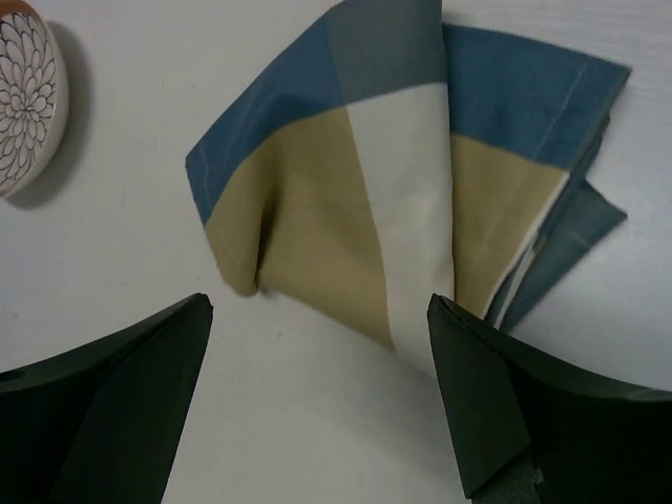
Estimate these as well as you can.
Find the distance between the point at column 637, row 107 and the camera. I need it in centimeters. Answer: Roughly 21.7 centimeters.
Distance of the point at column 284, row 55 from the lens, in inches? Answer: About 9.5 inches.
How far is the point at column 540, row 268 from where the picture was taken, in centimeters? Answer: Estimated at 22.5 centimeters.
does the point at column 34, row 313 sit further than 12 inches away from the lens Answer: yes
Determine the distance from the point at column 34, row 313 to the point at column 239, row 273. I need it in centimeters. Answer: Close to 31.8 centimeters.
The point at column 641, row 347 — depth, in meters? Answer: Estimated at 0.214 meters.
